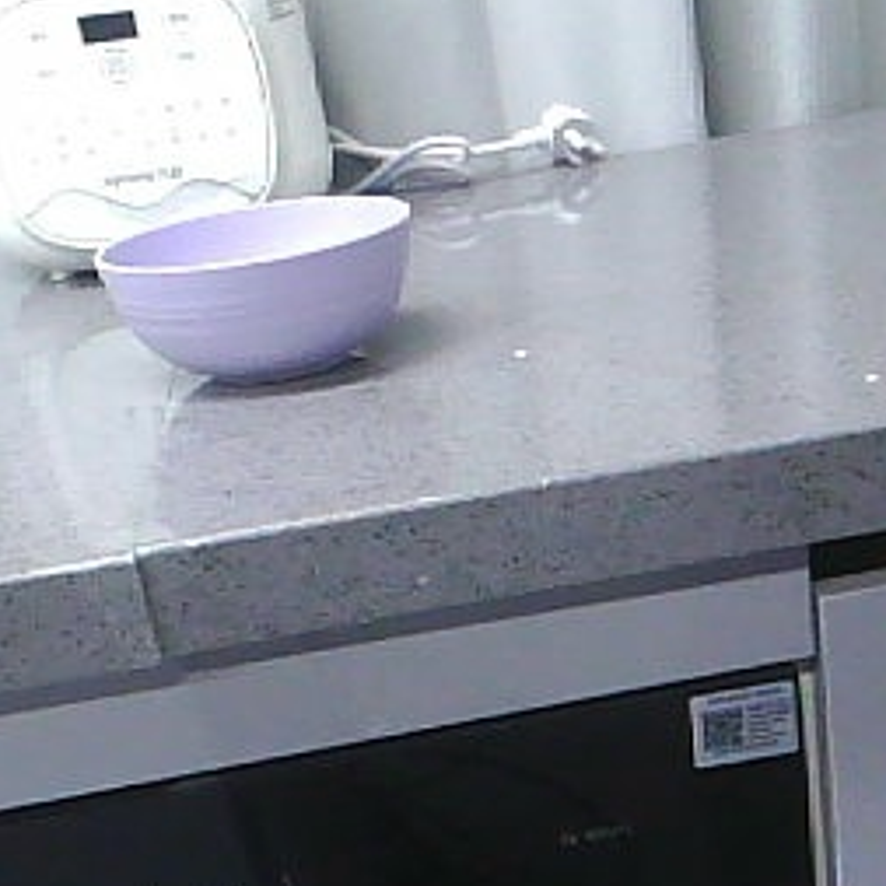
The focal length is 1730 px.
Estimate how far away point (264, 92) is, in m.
0.945
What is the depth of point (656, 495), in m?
0.585
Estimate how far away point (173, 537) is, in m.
0.576
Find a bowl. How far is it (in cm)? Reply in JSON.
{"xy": [278, 288], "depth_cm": 69.0}
